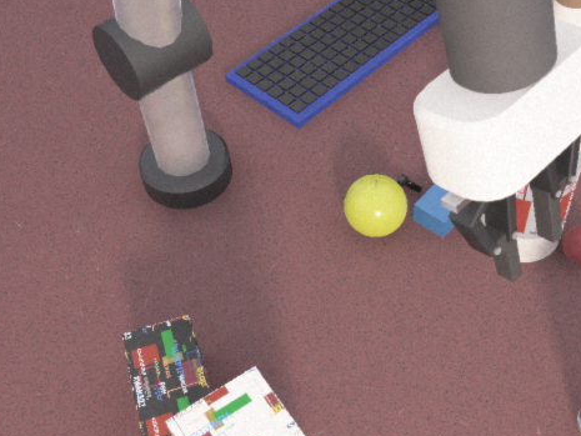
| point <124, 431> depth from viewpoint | 73.7 cm |
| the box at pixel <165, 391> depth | 67.9 cm |
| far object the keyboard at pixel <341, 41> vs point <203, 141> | the keyboard at pixel <341, 41> |
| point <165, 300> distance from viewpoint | 82.4 cm |
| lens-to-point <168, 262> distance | 85.3 cm |
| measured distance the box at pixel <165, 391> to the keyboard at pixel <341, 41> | 54.7 cm |
